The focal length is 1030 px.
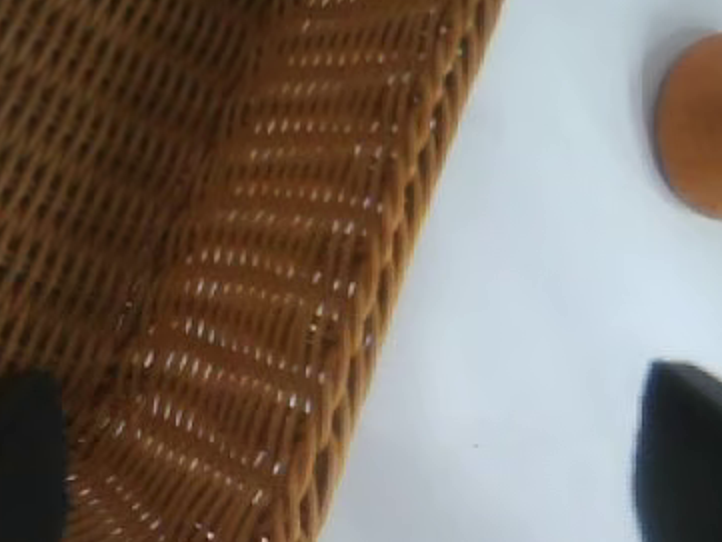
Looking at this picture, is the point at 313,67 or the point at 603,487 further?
the point at 603,487

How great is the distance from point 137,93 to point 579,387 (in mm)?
233

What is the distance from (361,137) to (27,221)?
0.316 feet

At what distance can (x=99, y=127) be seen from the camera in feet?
0.990

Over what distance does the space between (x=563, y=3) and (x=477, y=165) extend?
0.085m

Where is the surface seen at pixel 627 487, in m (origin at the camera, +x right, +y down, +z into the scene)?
(0.117, 0.095, 0.461)

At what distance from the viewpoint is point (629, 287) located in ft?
1.507

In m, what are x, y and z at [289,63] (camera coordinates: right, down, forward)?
(-0.022, -0.064, 0.316)

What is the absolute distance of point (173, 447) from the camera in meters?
0.291

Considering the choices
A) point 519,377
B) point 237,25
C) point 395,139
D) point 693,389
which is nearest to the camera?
point 693,389

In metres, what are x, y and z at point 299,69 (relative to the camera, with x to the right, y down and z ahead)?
(-0.019, -0.062, 0.312)

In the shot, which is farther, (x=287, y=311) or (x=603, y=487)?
(x=603, y=487)

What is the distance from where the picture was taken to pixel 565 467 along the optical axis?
44.0 cm

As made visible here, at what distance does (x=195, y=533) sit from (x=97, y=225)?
0.093m

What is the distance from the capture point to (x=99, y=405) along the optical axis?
0.999ft

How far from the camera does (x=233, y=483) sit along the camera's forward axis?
0.272m

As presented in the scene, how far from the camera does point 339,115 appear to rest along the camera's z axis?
0.293 m

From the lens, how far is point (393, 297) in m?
0.268

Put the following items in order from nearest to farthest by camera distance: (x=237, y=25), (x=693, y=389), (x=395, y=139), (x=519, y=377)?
1. (x=693, y=389)
2. (x=395, y=139)
3. (x=237, y=25)
4. (x=519, y=377)

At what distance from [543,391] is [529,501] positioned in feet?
0.147

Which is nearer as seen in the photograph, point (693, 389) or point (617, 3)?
point (693, 389)

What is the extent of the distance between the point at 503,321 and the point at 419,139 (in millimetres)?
163

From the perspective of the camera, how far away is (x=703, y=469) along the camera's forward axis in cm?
10.6
